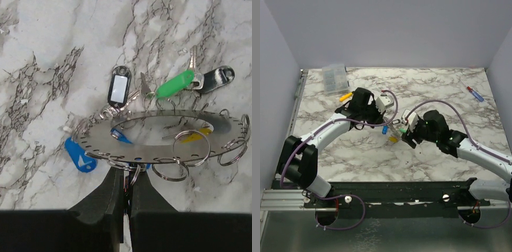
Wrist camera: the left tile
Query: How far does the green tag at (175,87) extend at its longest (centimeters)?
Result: 4.7 cm
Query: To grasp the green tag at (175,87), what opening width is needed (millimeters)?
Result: 17 mm
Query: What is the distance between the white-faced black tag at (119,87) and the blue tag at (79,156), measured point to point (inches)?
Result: 3.5 in
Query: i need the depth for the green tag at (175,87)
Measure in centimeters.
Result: 24.7 cm
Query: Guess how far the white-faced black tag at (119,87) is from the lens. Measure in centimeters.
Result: 26.3 cm
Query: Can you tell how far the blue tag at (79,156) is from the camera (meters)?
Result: 0.248 m
